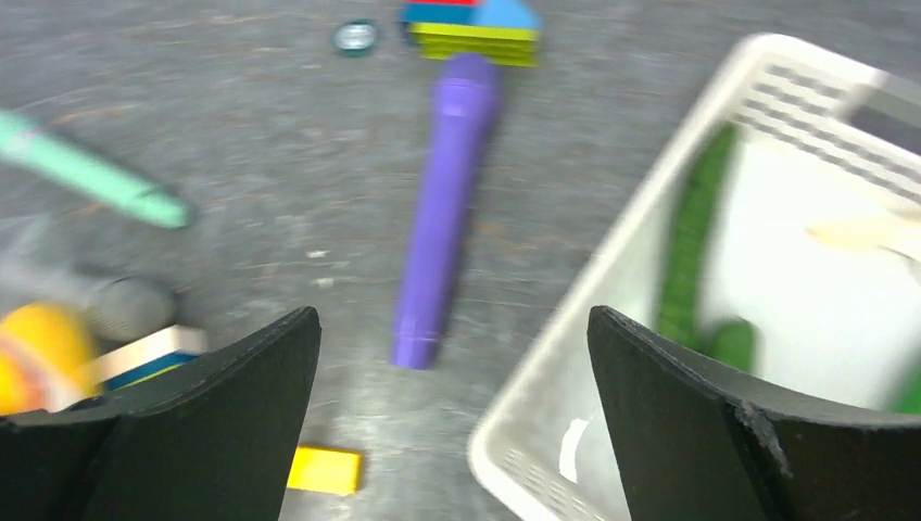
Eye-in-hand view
Of the gripper's right or left sides in the wrist camera view, which one lacks the cucumber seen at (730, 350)?
(A) left (B) right
(A)

After a pan to centre the white basket seen at (787, 87) that stops halfway, on which side of centre does the white basket seen at (787, 87) remain, right or left?
(A) right (B) left
(A)

